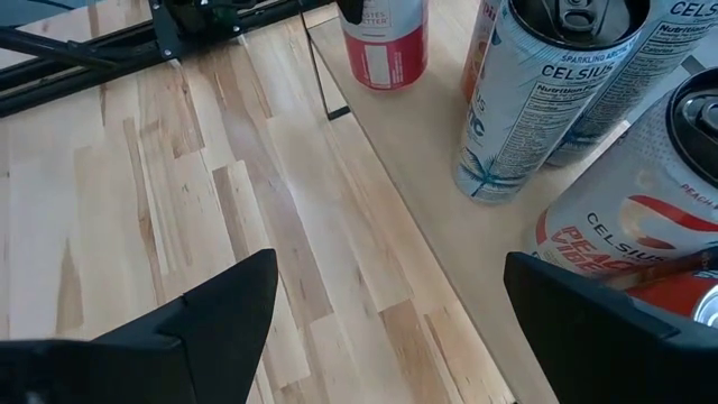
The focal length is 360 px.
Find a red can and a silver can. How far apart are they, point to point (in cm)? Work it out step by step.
Red can: pixel (387, 39), depth ≈ 26.1 cm
Silver can: pixel (554, 55), depth ≈ 14.3 cm
Gap across the image ≈ 8.4 cm
Depth gap = 26.1 − 14.3 = 11.8 cm
Total distance = √(gap across the image² + depth gap²) = √(8.4² + 11.8²) = 14.5 cm
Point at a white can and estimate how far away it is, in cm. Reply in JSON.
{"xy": [632, 218], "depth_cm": 14.8}
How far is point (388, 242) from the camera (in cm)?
42.6
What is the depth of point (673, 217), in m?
0.132
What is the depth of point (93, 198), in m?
0.476
